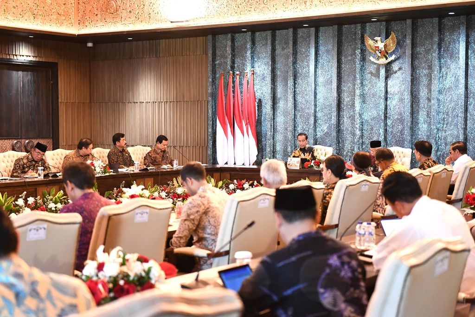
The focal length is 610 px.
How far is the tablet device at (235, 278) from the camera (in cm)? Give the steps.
Edges: (220, 278), (252, 270)
Actual size ≈ 15.2 cm
Size in pixels = sqrt((252 - 220)^2 + (278 - 270)^2) = 33 px
Depth = focal length * actual size / size in pixels = 610 * 15.2 / 33 = 281.0 cm
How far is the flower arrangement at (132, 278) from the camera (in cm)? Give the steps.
Edges: (91, 295), (175, 268)
Actual size ≈ 34.4 cm
Size in pixels = sqrt((175 - 91)^2 + (295 - 268)^2) = 88 px
Depth = focal length * actual size / size in pixels = 610 * 34.4 / 88 = 238.5 cm
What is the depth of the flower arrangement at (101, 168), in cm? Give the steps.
Edges: (87, 161), (112, 172)
Actual size ≈ 40.8 cm
Size in pixels = sqrt((112 - 87)^2 + (172 - 161)^2) = 27 px
Depth = focal length * actual size / size in pixels = 610 * 40.8 / 27 = 921.8 cm
